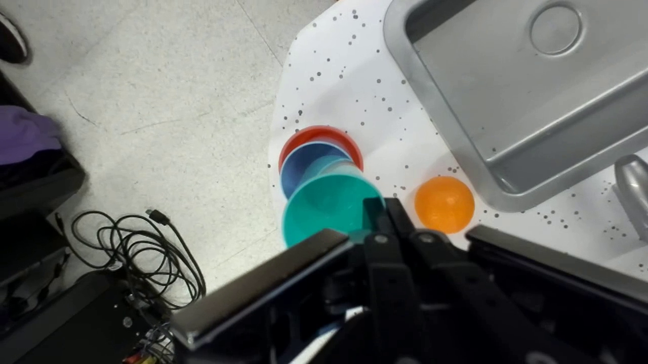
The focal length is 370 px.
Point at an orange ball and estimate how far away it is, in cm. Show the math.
Location: (445, 205)
Opposite edges: (415, 194), (473, 213)
Size in the image = sqrt((473 - 415)^2 + (213 - 194)^2) = 61 px
Actual size: about 4.2 cm
Distance = focal length * actual size / size in the image = 370 * 4.2 / 61 = 25.5 cm
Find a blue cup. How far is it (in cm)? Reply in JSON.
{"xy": [298, 167], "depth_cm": 23.4}
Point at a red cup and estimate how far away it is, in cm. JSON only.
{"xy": [319, 132], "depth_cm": 25.2}
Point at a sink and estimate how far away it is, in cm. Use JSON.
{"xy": [486, 101], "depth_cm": 32.6}
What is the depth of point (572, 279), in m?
0.100
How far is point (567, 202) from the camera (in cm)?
27.7
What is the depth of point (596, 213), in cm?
27.6
